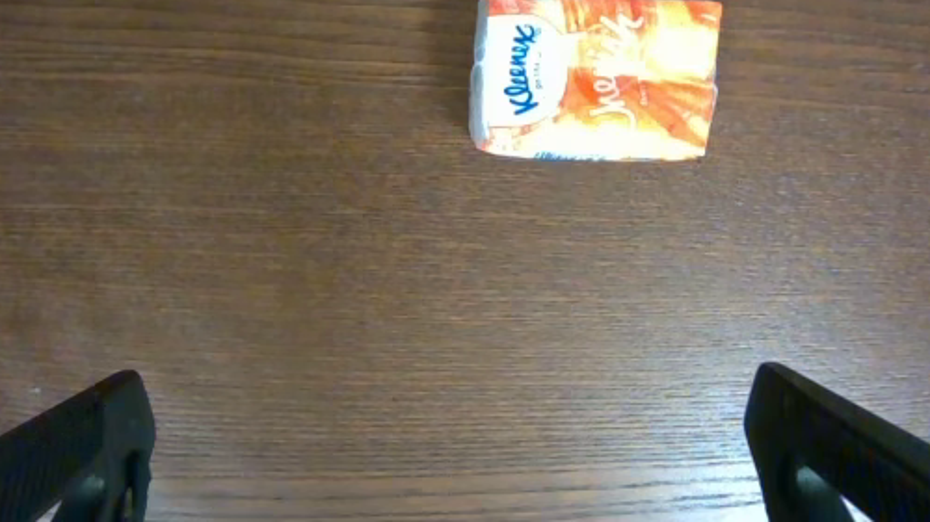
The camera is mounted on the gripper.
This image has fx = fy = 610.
How much higher or lower than the tool line is the orange Kleenex tissue pack, as seen by the wrist camera?
1: up 0.02 metres
2: down 0.02 metres
1
How far do I need to slide sideways to line up with the orange Kleenex tissue pack?
1: left 0.04 metres
2: right 0.04 metres
2
How far in front of the end effector tip, along its axis, is the orange Kleenex tissue pack?
1: 0.11 metres
2: 0.17 metres
1
